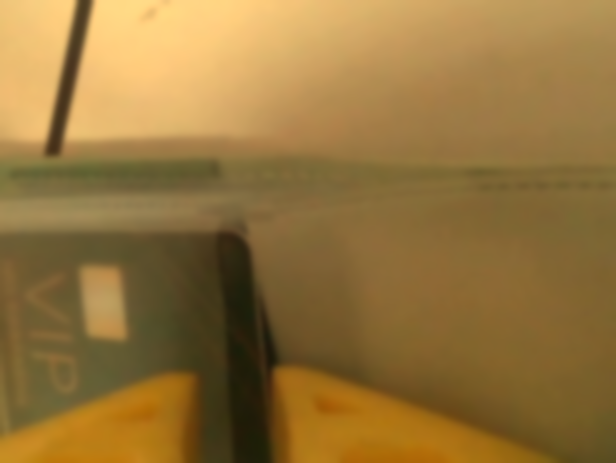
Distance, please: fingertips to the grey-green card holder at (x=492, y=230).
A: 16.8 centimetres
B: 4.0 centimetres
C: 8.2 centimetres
B
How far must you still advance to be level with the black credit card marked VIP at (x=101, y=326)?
2.3 centimetres.
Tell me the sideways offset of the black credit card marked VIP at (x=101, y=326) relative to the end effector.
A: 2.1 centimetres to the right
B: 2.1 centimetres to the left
B
